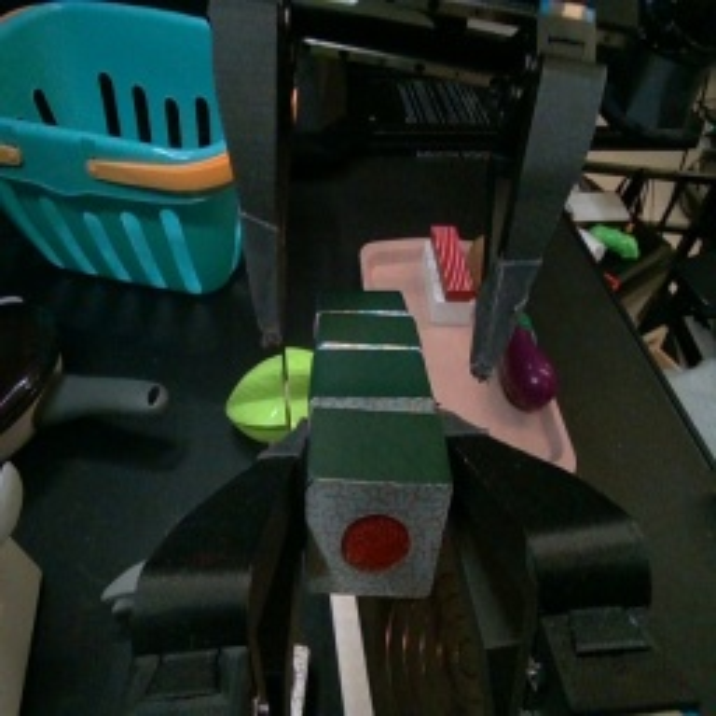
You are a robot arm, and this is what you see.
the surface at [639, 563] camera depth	7.2cm.
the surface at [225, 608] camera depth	6.9cm.
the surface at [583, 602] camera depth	7.2cm.
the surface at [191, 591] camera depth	7.0cm.
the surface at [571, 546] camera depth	7.3cm.
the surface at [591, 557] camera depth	7.2cm.
